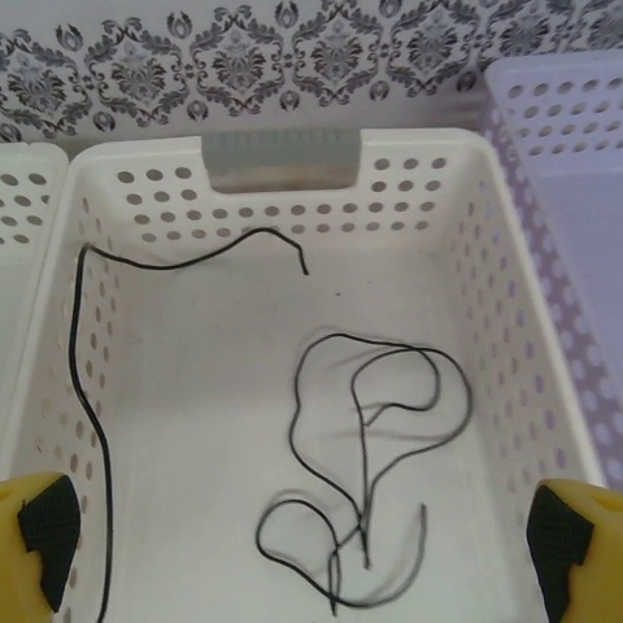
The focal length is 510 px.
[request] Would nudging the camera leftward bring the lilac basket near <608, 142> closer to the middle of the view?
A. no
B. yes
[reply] A
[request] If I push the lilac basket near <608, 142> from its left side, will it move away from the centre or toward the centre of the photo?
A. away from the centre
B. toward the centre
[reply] A
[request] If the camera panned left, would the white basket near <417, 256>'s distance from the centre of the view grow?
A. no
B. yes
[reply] B
